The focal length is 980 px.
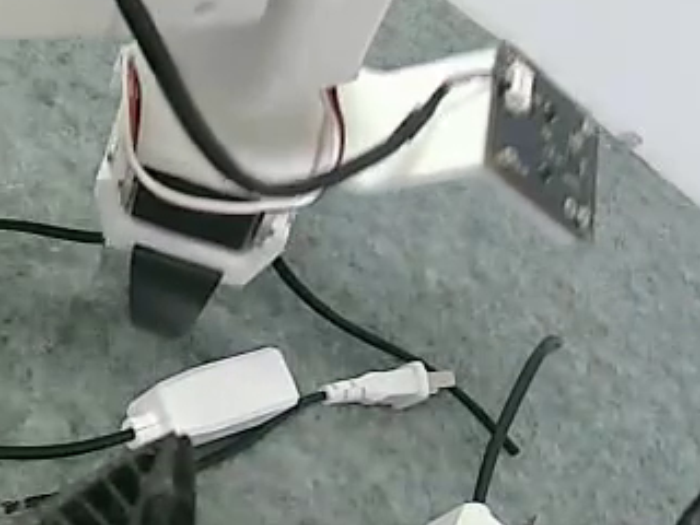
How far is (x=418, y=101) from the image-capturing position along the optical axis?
0.758 feet

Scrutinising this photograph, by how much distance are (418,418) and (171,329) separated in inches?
4.92

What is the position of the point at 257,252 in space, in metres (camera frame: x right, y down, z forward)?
(-0.024, -0.003, 0.258)

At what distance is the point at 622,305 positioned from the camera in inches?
19.87

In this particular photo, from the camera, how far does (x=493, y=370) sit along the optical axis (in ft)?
1.396

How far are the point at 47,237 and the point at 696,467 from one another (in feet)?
1.044

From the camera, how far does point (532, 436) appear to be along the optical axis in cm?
41.9

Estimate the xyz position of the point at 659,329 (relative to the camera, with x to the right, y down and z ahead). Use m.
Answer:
(0.156, 0.034, 0.512)

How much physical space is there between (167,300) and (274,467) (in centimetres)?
8.7

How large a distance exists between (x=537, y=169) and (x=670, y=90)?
0.378 metres

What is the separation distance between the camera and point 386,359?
0.393 metres

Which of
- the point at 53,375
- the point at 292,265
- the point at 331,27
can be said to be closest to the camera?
the point at 331,27

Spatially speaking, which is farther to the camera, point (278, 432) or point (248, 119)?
point (278, 432)

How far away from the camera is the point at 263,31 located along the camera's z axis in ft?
0.626

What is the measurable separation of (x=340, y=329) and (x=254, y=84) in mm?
195

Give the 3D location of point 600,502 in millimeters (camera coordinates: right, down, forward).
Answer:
(105, 101, 423)

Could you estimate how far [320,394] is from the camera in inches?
14.14

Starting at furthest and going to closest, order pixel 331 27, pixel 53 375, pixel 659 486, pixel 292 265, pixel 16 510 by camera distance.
1. pixel 659 486
2. pixel 292 265
3. pixel 53 375
4. pixel 16 510
5. pixel 331 27

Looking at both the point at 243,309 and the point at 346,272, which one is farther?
the point at 346,272

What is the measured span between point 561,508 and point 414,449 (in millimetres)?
73

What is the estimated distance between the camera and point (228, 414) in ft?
1.020

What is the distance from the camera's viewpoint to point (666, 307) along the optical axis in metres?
0.526

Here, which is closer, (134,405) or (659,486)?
(134,405)
